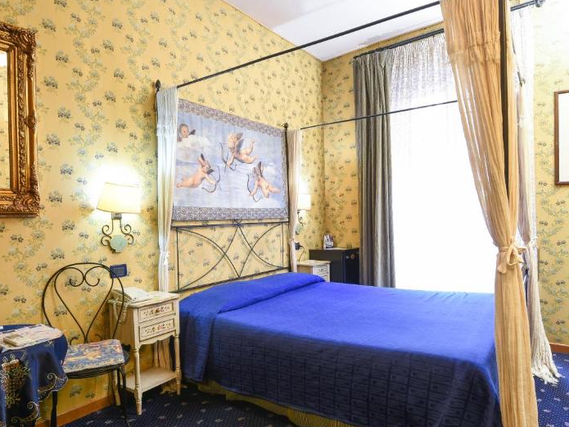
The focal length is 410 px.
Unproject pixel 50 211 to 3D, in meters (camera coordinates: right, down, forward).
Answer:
(-1.58, -0.02, 2.62)

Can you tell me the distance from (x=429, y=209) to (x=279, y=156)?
189 centimetres

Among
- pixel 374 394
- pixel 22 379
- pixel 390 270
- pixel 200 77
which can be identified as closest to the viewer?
pixel 22 379

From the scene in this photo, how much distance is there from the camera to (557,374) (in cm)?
362

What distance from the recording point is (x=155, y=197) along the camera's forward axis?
334cm

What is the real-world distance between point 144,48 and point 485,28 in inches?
98.8

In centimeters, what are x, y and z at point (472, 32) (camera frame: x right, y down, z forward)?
(88, -85, 208)

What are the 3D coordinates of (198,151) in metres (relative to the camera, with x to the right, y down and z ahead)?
(-0.80, -0.57, 3.77)

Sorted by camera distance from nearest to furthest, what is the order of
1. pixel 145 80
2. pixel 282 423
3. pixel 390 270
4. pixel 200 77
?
pixel 282 423, pixel 145 80, pixel 200 77, pixel 390 270

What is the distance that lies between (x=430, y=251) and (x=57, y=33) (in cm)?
438

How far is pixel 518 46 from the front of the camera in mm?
4456

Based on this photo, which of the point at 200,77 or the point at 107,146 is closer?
the point at 107,146

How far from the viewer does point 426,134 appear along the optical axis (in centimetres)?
513

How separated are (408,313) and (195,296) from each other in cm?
169

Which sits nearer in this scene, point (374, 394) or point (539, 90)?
point (374, 394)

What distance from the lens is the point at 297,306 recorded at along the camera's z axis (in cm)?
334

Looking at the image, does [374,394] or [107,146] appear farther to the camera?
[107,146]

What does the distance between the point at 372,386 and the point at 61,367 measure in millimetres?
1661

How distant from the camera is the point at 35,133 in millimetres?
2537

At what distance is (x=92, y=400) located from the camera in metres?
2.81

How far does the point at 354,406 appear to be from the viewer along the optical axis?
7.75ft

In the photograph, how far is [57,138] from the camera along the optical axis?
268 centimetres

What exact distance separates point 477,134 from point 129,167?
2373 millimetres
